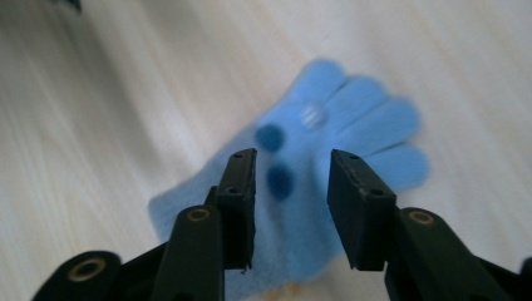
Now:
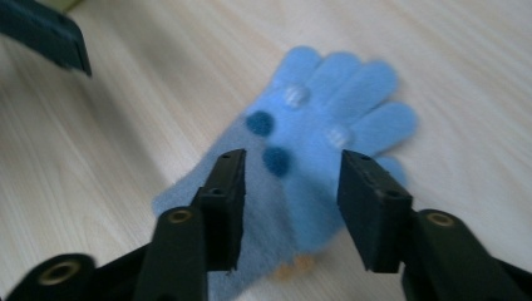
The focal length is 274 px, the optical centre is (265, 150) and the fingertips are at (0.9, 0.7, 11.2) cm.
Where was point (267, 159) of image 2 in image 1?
[273, 179]
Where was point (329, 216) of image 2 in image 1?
[323, 245]
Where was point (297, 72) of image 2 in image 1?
[319, 89]
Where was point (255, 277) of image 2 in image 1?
[244, 297]
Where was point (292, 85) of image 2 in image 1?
[312, 104]
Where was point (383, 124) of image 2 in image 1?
[393, 168]
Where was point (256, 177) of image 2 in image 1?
[259, 193]
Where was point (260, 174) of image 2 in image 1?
[262, 192]
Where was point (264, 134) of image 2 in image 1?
[272, 150]
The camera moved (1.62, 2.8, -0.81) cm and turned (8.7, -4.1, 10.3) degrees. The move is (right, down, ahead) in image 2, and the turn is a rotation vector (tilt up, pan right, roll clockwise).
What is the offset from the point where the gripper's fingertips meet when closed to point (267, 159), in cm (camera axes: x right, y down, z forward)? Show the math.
Same point in image 1: (273, 179)
Lens distortion: small
With the camera's turn undone = (273, 179) rotated by (-8.7, 4.1, -10.3) degrees = (302, 218)
Shift in y = 218 - 159 = 59 px
Pixels from centre = 218 - 150 = 68 px
Depth = (focal length * move down - pixels from centre * move ahead) / shift = (274 * 2.8 - 68 * (-0.81)) / 59 = (767.2 - (-55.08)) / 59 = 822.28 / 59 = 13.9 cm
Right of the camera = (x - centre x) * depth / focal length = (267 - 265) * 13.9 / 274 = 0.1 cm
Down from the camera = (y - centre y) * depth / focal length = (159 - 150) * 13.9 / 274 = 0.5 cm
From the fingertips = (right, down, depth) - fingertips = (0.1, 0.5, 13.9) - (0.9, 0.7, 11.2) = (-0.8, -0.2, 2.7) cm
If I closed now, would that point be between the fingertips? no
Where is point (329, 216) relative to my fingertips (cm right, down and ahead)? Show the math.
Same point in image 1: (323, 245)
Lens distortion: small
With the camera's turn undone = (323, 245) rotated by (-8.7, 4.1, -10.3) degrees = (370, 282)
Shift in y = 282 - 216 = 66 px
Pixels from centre = 282 - 150 = 132 px
Depth = (focal length * move down - pixels from centre * move ahead) / shift = (274 * 2.8 - 132 * (-0.81)) / 66 = (767.2 - (-106.92)) / 66 = 874.12 / 66 = 13.2 cm
Right of the camera = (x - centre x) * depth / focal length = (329 - 265) * 13.2 / 274 = 3.1 cm
Down from the camera = (y - centre y) * depth / focal length = (216 - 150) * 13.2 / 274 = 3.2 cm
From the fingertips = (right, down, depth) - fingertips = (3.1, 3.2, 13.2) - (0.9, 0.7, 11.2) = (2.2, 2.5, 2.0) cm
If I closed now, would that point be between the fingertips? no
